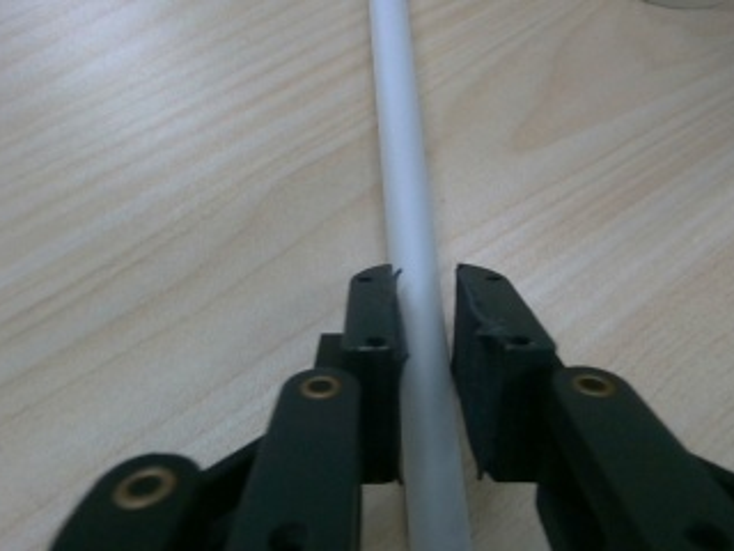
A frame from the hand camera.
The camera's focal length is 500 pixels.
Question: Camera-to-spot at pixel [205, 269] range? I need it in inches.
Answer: About 4.8 in from the camera.

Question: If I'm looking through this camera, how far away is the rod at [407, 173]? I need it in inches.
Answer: Estimated at 4.9 in.

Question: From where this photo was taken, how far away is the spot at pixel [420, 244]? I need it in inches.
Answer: That's 3.9 in.

